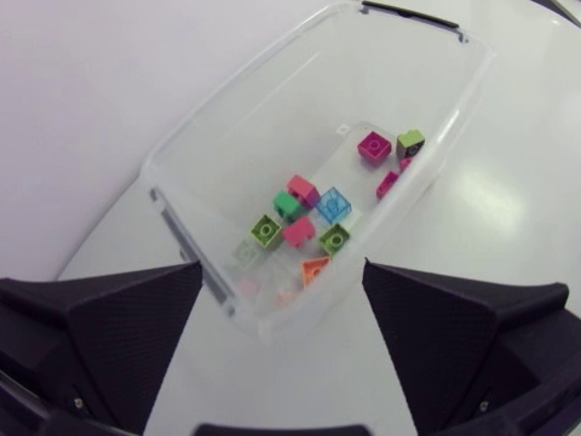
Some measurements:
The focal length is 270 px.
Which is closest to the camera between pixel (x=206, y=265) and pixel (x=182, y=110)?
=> pixel (x=206, y=265)
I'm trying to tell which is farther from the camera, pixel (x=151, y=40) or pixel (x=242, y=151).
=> pixel (x=151, y=40)
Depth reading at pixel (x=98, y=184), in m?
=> about 0.446 m
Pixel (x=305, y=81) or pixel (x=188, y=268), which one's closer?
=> pixel (x=188, y=268)
